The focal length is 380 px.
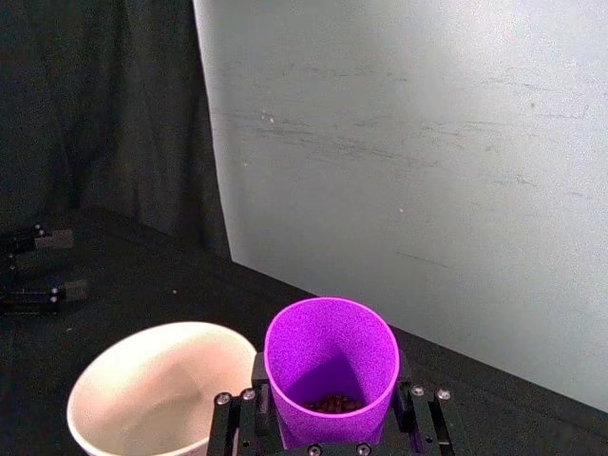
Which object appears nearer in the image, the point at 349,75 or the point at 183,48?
the point at 349,75

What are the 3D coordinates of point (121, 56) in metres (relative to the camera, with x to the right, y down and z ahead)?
(-0.389, -0.367, 0.792)

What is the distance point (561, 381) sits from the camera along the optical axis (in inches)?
25.88

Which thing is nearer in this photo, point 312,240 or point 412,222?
point 412,222

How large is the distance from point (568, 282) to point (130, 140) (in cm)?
91.4

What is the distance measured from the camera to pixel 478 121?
1.975 feet

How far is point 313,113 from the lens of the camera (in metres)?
0.78

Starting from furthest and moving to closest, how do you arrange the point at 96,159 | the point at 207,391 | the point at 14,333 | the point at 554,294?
1. the point at 96,159
2. the point at 554,294
3. the point at 14,333
4. the point at 207,391

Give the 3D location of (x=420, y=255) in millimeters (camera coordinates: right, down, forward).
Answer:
(230, 52, 735)

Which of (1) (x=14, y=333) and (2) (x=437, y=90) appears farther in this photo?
(2) (x=437, y=90)

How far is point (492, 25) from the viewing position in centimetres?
55.2

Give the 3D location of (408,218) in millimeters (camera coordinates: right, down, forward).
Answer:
(205, -20, 725)

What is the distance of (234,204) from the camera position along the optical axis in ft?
3.29

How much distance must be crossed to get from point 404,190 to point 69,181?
2.312 feet

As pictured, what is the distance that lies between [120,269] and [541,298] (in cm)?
69.3

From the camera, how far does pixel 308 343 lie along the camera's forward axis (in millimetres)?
166

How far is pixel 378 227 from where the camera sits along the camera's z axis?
76.9 centimetres

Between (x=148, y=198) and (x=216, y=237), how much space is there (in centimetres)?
19.3

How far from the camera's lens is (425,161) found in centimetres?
67.2

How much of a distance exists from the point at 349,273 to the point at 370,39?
478 millimetres

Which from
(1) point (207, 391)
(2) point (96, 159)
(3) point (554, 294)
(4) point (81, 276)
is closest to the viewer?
(1) point (207, 391)

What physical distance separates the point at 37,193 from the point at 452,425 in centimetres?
88.7

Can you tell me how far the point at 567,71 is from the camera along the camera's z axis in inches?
20.38
